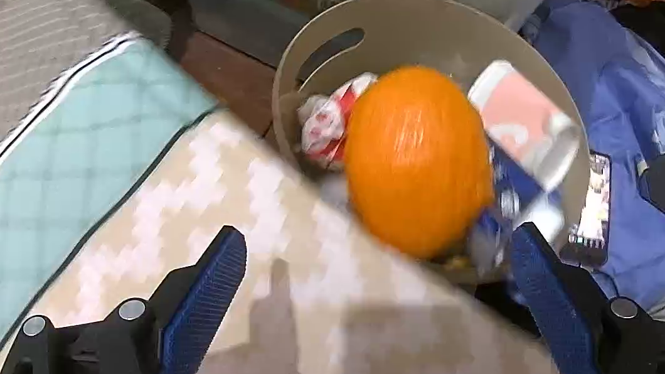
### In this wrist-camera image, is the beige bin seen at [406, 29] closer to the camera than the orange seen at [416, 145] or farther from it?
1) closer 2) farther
2

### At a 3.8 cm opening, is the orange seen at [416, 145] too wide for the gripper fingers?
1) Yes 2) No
1

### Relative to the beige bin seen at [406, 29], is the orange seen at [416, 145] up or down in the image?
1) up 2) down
2

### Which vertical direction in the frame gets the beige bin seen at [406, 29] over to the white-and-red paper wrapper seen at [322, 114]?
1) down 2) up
1

